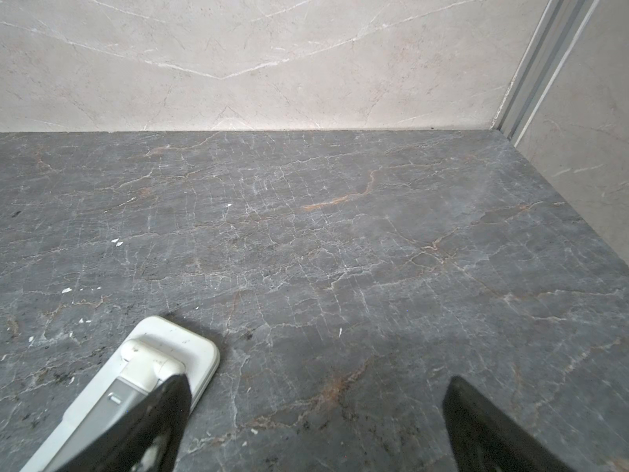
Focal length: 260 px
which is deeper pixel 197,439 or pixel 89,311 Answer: pixel 89,311
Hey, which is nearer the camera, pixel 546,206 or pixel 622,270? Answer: pixel 622,270
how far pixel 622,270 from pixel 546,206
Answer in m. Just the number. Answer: 0.082
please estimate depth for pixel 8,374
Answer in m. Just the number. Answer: 0.182
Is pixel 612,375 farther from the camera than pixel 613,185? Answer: no
